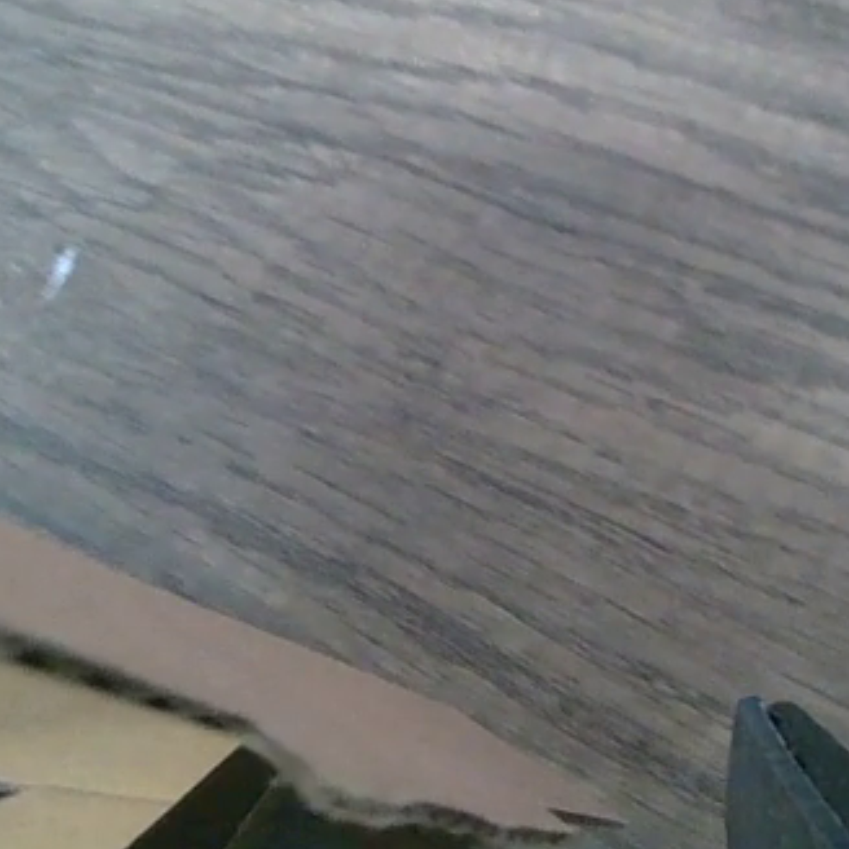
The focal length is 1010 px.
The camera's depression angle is 61 deg.
